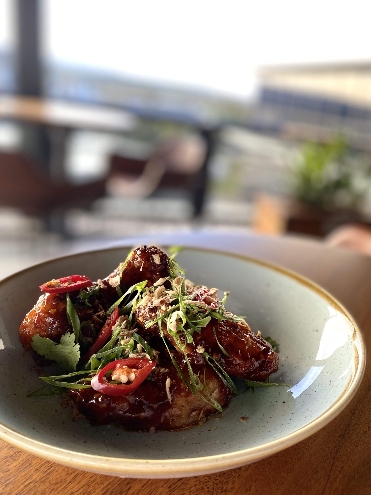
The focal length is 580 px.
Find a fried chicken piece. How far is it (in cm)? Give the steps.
Pixel: (156, 400)
Opposite edges: (78, 410), (228, 389)
Apparent size = √((228 - 78)² + (410 - 389)²) = 151 px
Real size ≈ 8.5 cm
Depth = focal length × real size / apparent size = 580 × 8.5 / 151 = 32.6 cm
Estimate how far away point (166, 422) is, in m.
0.327
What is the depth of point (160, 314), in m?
0.332
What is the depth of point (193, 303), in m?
0.335
